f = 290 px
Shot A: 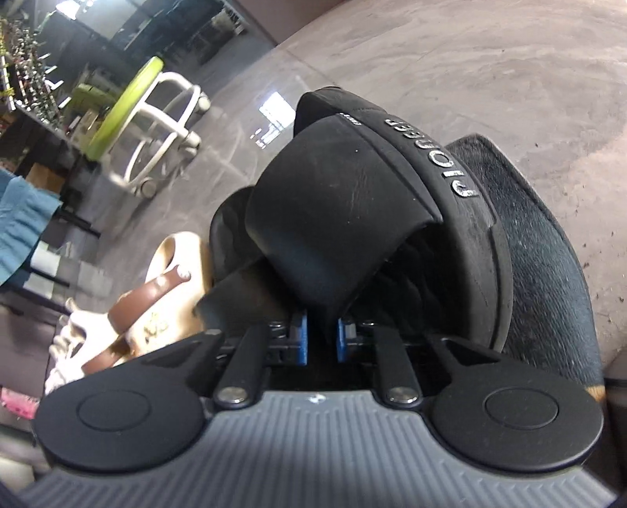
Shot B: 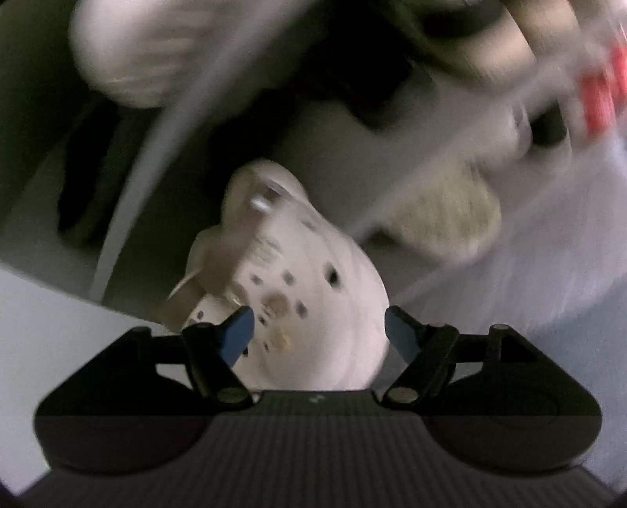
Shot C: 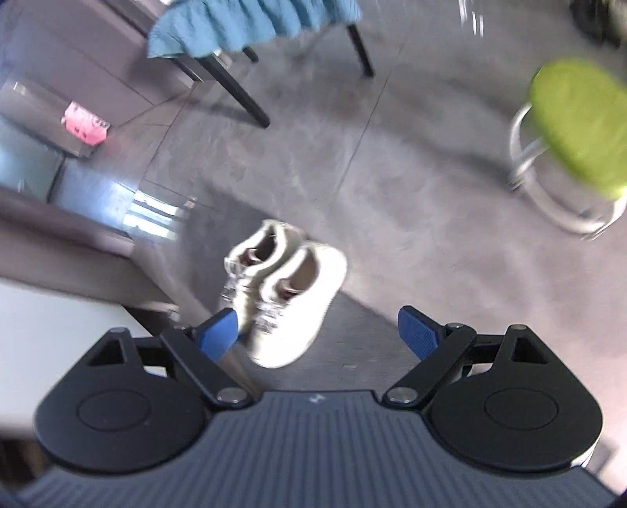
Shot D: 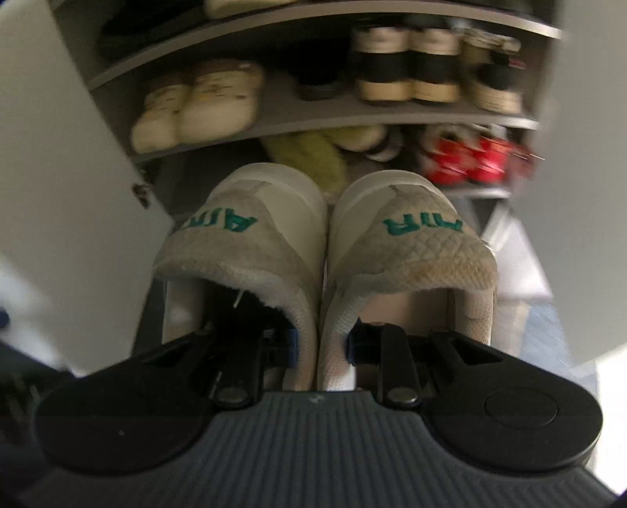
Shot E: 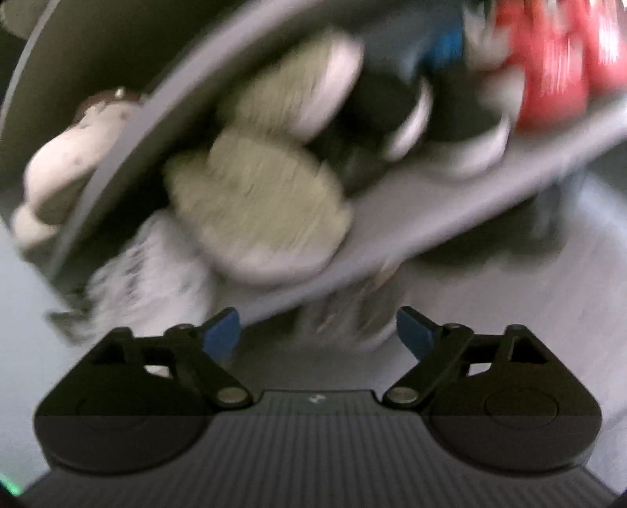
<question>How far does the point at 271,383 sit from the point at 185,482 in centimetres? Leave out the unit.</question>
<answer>43.7</answer>
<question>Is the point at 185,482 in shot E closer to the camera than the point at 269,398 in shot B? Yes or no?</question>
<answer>Yes</answer>
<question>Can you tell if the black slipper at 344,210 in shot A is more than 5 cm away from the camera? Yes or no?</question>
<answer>Yes</answer>
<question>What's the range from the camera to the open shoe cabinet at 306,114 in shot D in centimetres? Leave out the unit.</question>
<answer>40.5</answer>
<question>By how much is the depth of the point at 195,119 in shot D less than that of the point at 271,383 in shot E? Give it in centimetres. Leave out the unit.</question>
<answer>6.3</answer>
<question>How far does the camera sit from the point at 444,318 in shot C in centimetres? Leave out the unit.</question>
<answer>46.8</answer>
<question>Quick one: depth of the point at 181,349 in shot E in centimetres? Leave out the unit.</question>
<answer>7.6</answer>
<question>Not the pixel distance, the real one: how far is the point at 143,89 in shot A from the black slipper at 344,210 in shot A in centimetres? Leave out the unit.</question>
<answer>56.1</answer>
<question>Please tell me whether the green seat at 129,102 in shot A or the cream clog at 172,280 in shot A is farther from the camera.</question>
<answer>green seat</answer>
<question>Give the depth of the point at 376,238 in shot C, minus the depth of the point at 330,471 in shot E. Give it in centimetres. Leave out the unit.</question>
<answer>50.2</answer>
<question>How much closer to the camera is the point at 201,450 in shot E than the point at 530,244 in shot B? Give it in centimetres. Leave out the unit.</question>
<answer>38.8</answer>
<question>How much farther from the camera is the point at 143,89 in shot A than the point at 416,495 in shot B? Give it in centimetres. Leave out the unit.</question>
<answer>39.5</answer>
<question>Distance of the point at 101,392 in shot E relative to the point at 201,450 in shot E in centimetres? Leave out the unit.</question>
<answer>3.1</answer>
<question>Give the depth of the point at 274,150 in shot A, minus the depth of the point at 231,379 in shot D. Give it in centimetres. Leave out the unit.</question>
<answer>30.6</answer>
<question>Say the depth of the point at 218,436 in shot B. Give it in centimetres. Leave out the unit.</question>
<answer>4.3</answer>
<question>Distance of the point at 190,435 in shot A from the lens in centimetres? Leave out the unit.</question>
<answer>4.4</answer>
